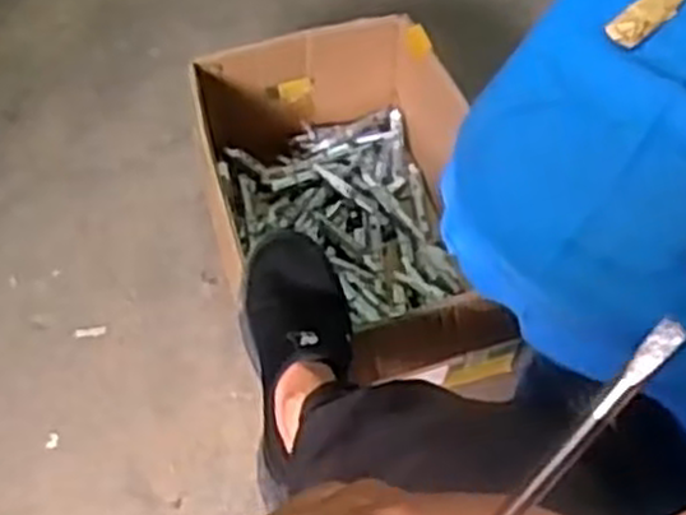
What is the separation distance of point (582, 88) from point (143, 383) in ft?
2.491

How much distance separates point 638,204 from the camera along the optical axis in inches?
19.18

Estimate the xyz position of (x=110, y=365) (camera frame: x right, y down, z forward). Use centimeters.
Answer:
(-27.7, 12.8, 115.5)

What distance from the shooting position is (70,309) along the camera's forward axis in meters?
1.185

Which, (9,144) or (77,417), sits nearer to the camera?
(77,417)

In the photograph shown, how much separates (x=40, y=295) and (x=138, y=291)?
11.8 cm

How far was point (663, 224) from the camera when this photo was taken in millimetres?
481

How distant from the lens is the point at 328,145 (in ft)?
4.241

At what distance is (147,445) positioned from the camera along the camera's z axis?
111.4 centimetres

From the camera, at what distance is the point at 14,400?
1.116 meters

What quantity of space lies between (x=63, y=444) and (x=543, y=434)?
658mm

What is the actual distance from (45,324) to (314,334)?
18.06 inches

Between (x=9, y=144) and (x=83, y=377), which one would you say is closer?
(x=83, y=377)

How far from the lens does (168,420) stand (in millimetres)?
1130

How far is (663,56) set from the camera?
559 millimetres

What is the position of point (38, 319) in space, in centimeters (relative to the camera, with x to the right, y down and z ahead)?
(-36.8, 7.4, 117.3)

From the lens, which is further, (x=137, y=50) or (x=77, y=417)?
(x=137, y=50)

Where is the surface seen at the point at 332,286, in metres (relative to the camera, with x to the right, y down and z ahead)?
(-0.010, 0.026, 0.890)

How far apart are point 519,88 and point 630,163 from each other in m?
0.074

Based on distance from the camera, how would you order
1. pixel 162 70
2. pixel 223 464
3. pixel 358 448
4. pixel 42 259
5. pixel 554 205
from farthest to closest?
pixel 162 70 > pixel 42 259 > pixel 223 464 > pixel 358 448 > pixel 554 205

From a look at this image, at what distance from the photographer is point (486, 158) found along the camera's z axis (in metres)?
0.509

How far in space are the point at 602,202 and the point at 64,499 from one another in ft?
2.602

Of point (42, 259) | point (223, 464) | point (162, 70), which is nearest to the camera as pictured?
point (223, 464)
